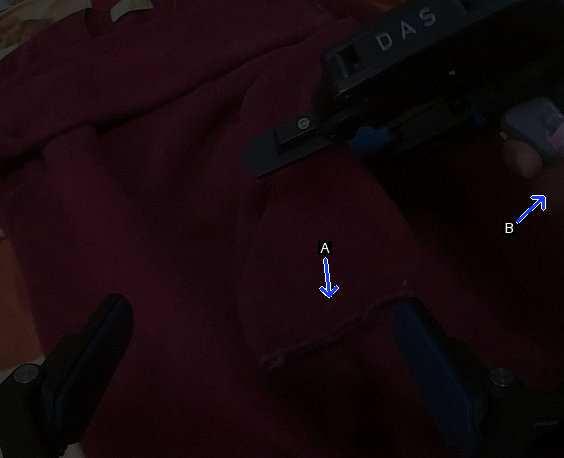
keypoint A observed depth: 16 cm
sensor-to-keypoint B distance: 11 cm
